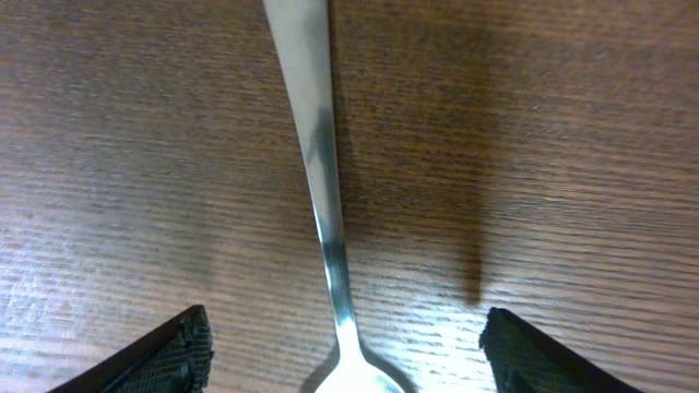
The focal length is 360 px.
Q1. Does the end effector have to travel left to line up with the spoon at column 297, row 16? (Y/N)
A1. Y

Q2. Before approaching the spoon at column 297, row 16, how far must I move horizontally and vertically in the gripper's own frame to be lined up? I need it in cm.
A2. left: 1.3 centimeters / up: 7.5 centimeters

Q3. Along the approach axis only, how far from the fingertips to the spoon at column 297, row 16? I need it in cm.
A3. roughly 3.0 centimeters

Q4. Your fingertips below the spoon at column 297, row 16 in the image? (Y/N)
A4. Y

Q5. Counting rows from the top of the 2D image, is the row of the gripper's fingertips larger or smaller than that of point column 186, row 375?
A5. smaller

